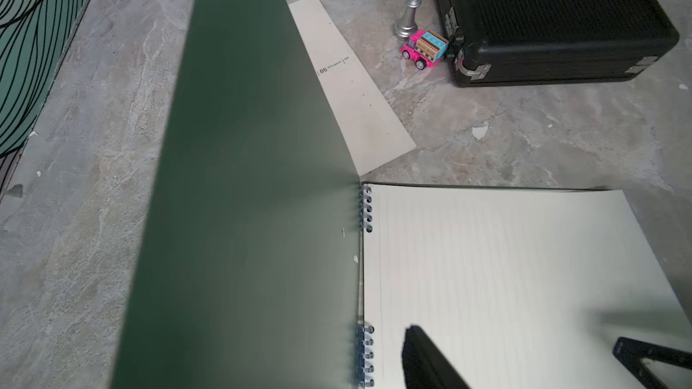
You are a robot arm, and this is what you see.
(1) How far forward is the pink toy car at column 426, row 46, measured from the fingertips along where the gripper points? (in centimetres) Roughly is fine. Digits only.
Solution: 32
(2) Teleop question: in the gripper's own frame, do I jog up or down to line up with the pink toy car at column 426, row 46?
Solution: up
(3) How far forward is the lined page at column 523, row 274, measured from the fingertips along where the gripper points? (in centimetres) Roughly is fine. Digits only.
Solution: 15
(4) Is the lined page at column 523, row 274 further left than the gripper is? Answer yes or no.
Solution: no
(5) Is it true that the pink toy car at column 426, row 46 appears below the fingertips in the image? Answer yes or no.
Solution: no
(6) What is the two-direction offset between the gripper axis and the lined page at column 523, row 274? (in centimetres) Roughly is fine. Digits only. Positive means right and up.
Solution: (20, -12)
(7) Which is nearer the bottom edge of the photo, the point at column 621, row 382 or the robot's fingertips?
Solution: the point at column 621, row 382
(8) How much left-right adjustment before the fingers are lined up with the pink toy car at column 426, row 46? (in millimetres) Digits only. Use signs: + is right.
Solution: 135
